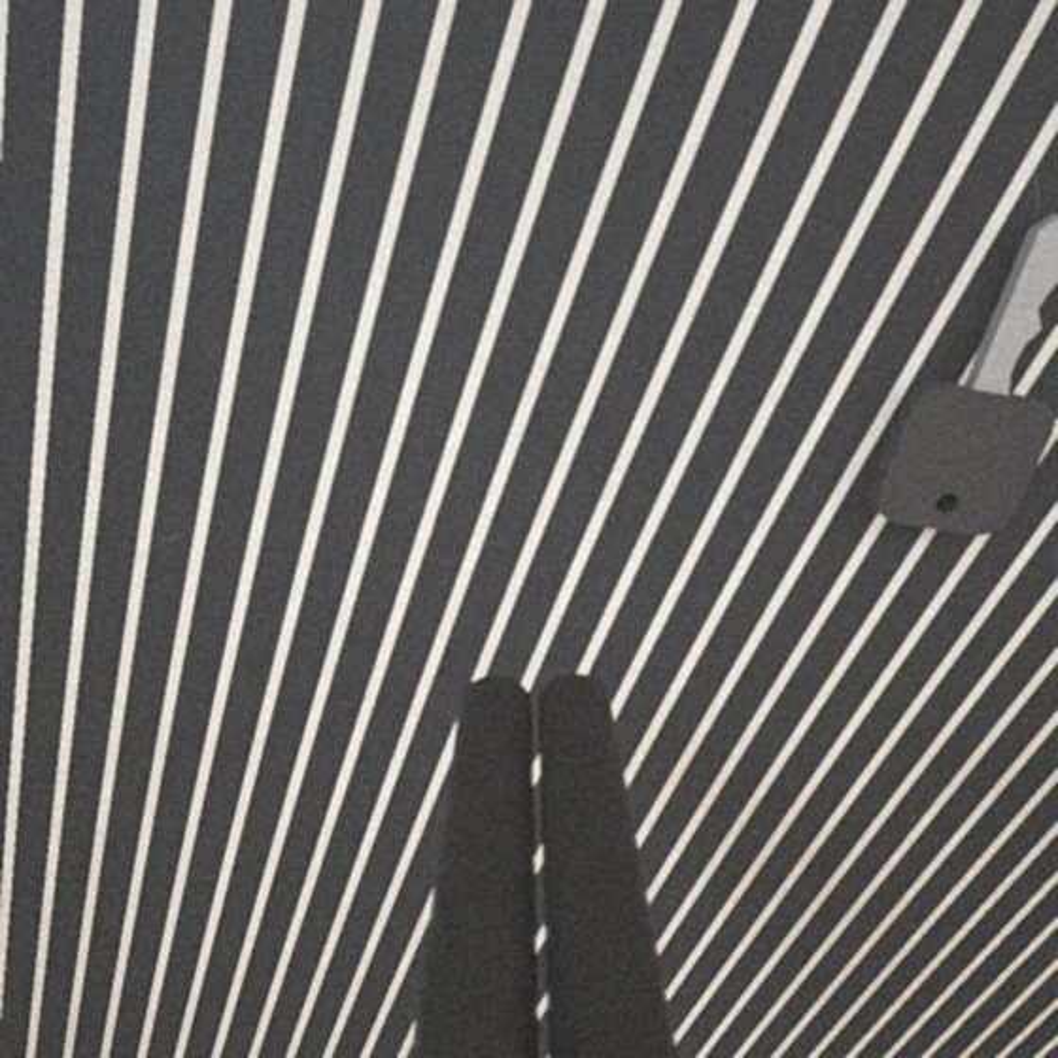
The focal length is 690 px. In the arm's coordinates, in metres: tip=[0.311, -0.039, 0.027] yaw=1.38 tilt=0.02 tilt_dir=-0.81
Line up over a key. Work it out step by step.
Key: pixel (975, 420)
Spot straight below the gripper: (534, 571)
Gap right in the image ≈ 0.079 m
Gap up in the image ≈ 0.030 m
Image right, in the arm's axes = (cos(yaw), sin(yaw)) = (cos(1.38), sin(1.38)) = (0.190, 0.982)
Image up, in the arm's axes = (-sin(yaw), cos(yaw)) = (-0.982, 0.190)
Move = gap right * image right + gap up * image up = 0.079 * (0.190, 0.982) + 0.030 * (-0.982, 0.190) = (-0.014, 0.083) m
New position = tip + move = (0.311, -0.039) + (-0.014, 0.083) = (0.297, 0.044) m
Distance to move = sqrt((-0.014)^2 + 0.083^2) = 0.084 m
Lined up already (within 0.02 m)? 0.084 >= 0.02, so no
